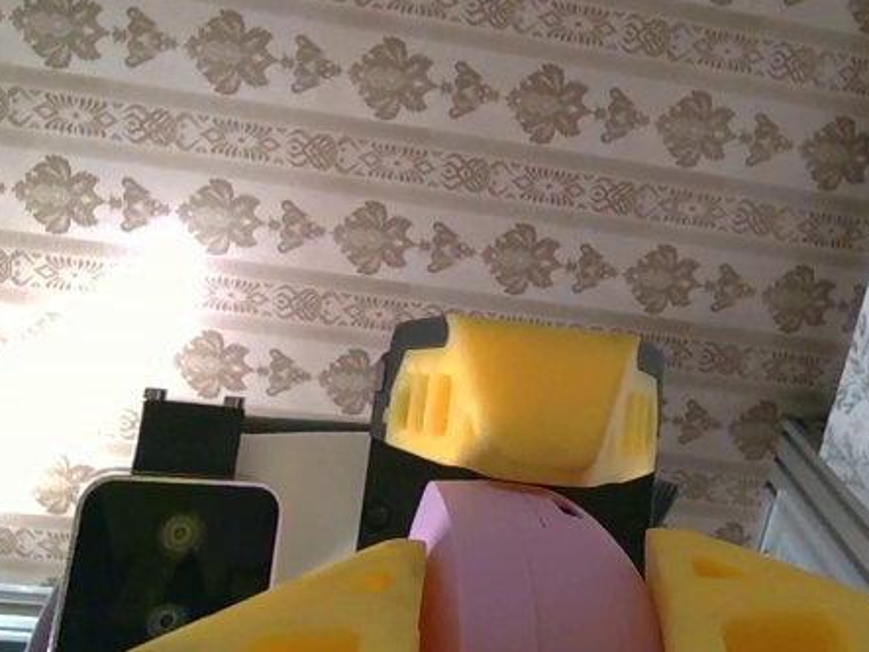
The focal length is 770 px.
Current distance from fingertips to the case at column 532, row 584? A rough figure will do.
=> 2 centimetres.
